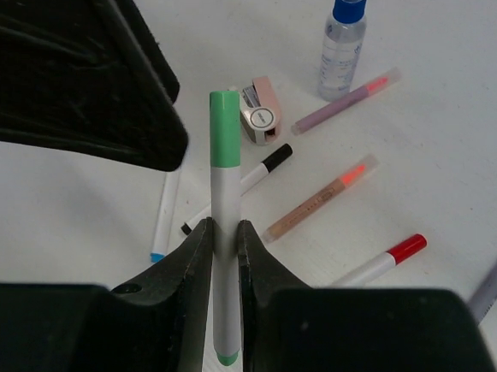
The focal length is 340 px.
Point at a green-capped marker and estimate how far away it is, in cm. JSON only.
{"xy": [224, 144], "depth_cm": 13.2}
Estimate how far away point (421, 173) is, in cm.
29.0
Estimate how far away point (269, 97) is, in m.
0.312
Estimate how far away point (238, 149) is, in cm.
13.5
